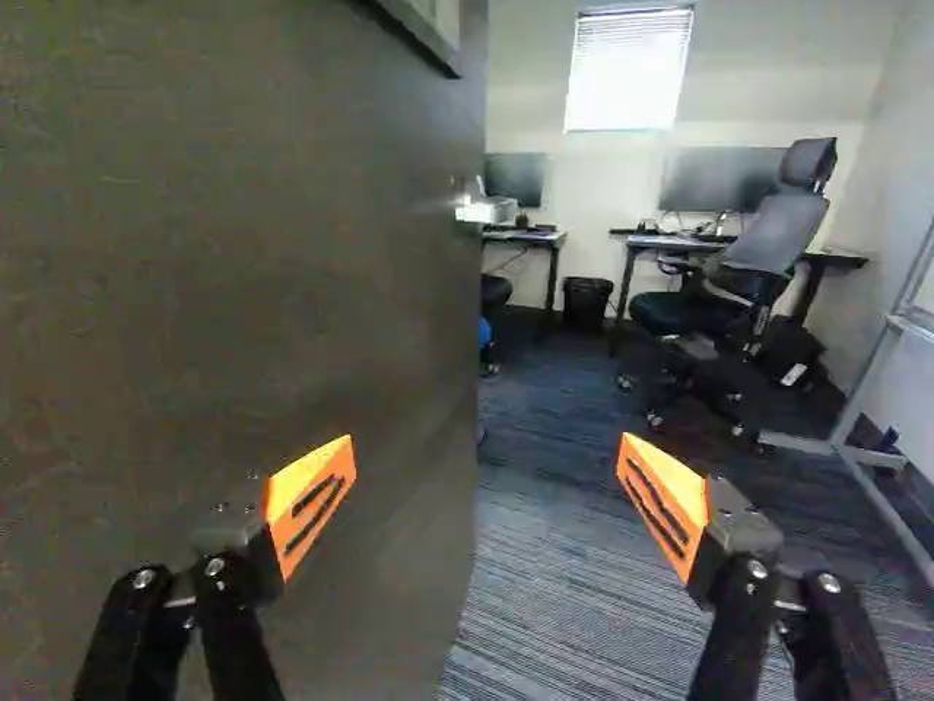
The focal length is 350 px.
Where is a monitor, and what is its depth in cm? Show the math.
Location: (727, 178)
Edge pixels: (722, 148), (722, 212)
Size in the image = 212 − 148 = 64 px
True size ≈ 38.2 cm
Depth = focal length × true size / size in the image = 350 × 38.2 / 64 = 208.9 cm
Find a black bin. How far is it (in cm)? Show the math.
Location: (585, 292)
Edge pixels: (565, 303), (606, 306)
Size in the image = √((606 − 565)² + (306 − 303)²) = 41 px
True size ≈ 31.7 cm
Depth = focal length × true size / size in the image = 350 × 31.7 / 41 = 270.6 cm
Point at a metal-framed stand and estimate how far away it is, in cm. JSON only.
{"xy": [832, 446], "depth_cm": 144.3}
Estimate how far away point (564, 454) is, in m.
1.510
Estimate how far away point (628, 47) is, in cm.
221.5
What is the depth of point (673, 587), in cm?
100.1
